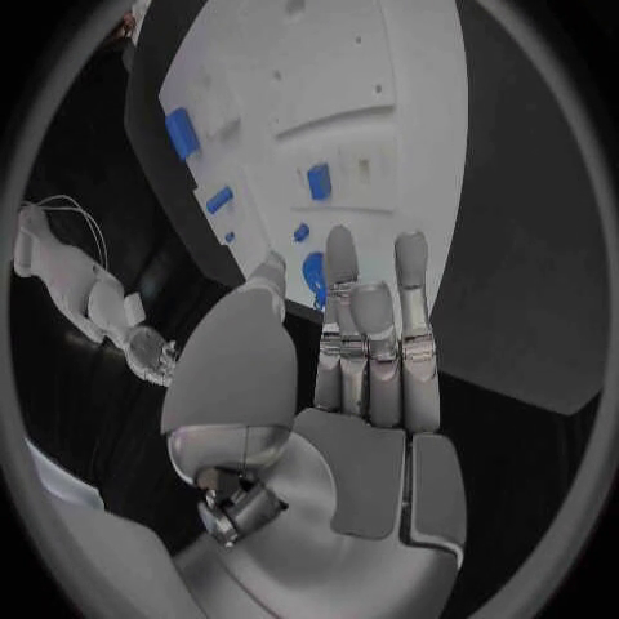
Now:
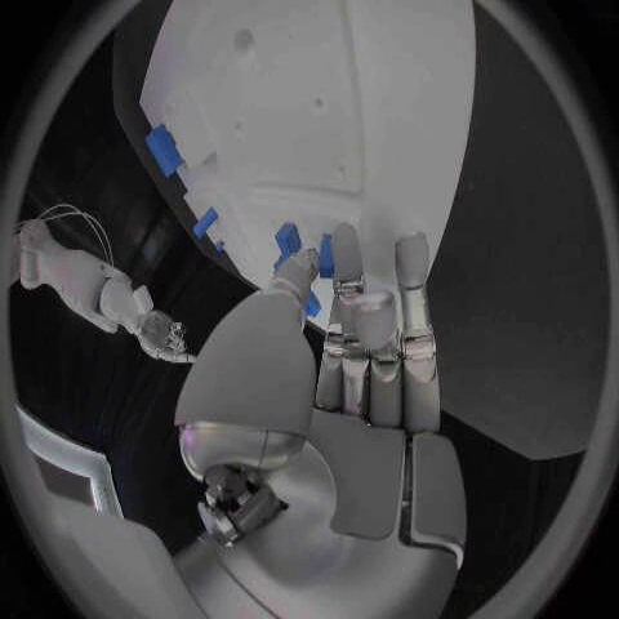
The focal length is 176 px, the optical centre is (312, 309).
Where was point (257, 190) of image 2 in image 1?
[285, 143]
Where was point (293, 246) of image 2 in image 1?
[327, 182]
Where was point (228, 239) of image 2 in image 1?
[240, 228]
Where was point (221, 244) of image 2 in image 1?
[230, 237]
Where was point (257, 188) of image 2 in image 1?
[285, 142]
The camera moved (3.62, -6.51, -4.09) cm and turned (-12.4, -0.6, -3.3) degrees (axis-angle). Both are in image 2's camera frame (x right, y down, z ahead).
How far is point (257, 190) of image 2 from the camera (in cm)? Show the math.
Match in image 1: (285, 143)
Lens distortion: too large to triangulate
Depth ≈ 14.9 cm
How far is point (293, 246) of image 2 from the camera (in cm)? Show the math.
Match in image 1: (327, 182)
Lens distortion: too large to triangulate
Depth ≈ 14.9 cm
